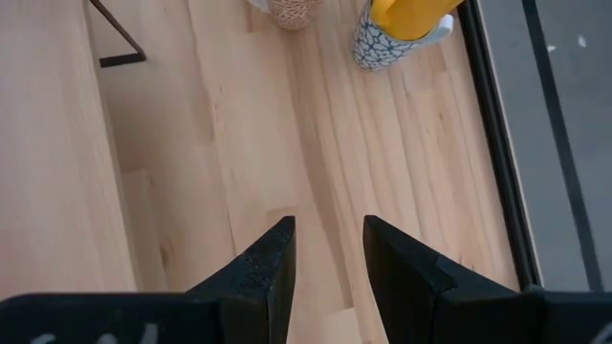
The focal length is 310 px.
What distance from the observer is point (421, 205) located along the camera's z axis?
448 millimetres

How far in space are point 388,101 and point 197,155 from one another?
0.276 metres

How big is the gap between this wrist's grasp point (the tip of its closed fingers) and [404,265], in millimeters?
38

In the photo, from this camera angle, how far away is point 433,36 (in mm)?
363

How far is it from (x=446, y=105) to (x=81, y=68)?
1.462 feet

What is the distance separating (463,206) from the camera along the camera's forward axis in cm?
45.7

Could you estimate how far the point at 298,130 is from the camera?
1.408ft

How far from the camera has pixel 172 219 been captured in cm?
39.9

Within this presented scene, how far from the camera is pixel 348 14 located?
0.449 meters

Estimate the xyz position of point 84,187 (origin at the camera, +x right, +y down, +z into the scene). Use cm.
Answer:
(-17.8, 1.0, 25.0)

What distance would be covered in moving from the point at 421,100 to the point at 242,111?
0.259 meters

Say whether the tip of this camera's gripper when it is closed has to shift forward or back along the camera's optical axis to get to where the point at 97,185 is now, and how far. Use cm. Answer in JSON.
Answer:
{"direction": "forward", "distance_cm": 14.3}

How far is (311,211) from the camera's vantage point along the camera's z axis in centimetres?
42.5

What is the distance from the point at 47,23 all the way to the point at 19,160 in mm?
114

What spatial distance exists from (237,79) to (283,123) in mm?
85

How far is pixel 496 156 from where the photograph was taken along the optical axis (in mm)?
455

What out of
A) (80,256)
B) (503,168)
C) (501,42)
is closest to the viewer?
(80,256)

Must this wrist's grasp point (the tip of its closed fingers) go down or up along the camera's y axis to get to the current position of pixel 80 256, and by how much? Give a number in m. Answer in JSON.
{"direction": "down", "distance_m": 0.046}

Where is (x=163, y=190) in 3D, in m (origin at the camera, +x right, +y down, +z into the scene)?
(-0.180, 0.019, 0.399)

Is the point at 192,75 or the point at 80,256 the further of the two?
the point at 192,75

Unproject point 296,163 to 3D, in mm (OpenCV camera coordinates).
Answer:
(-10, -16, 426)

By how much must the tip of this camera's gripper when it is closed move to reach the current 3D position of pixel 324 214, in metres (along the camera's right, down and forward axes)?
(0.017, 0.034, 0.319)

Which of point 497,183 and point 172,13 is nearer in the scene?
point 172,13

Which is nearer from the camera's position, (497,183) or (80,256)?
(80,256)

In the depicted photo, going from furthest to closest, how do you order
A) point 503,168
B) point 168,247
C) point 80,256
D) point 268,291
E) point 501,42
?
1. point 501,42
2. point 503,168
3. point 168,247
4. point 80,256
5. point 268,291

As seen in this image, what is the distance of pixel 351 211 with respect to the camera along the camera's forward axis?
433 millimetres

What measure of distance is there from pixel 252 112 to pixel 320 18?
0.168m
